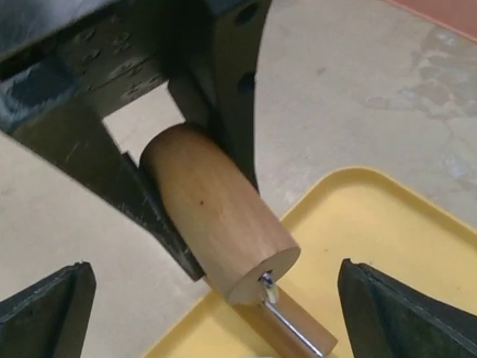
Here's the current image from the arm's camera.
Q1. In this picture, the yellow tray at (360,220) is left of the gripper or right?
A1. right

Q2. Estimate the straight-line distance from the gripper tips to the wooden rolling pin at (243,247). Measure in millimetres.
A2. 9 mm

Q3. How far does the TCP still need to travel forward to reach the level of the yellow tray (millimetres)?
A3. 123 mm

